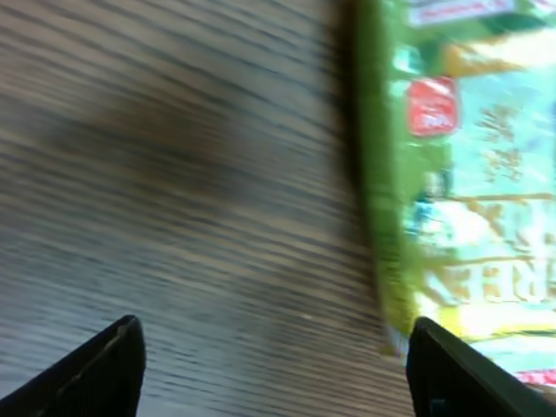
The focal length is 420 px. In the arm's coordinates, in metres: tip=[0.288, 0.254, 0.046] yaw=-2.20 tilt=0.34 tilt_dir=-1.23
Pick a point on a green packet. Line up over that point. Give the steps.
Green packet: pixel (496, 179)
Spot straight below the gripper: (245, 264)
Offset right in the image ~ 0.066 m
Offset up in the image ~ 0.035 m
Image right, in the arm's axes = (cos(yaw), sin(yaw)) = (cos(-2.20), sin(-2.20)) = (-0.589, -0.808)
Image up, in the arm's axes = (-sin(yaw), cos(yaw)) = (0.808, -0.589)
Move = offset right * image right + offset up * image up = 0.066 * (-0.589, -0.808) + 0.035 * (0.808, -0.589) = (-0.011, -0.074) m
Target = tip + move = (0.288, 0.254) + (-0.011, -0.074) = (0.277, 0.180) m
Length of the move = sqrt((-0.011)**2 + (-0.074)**2) = 0.075 m
Already lined up (within 0.02 m)? 0.075 >= 0.02, so no
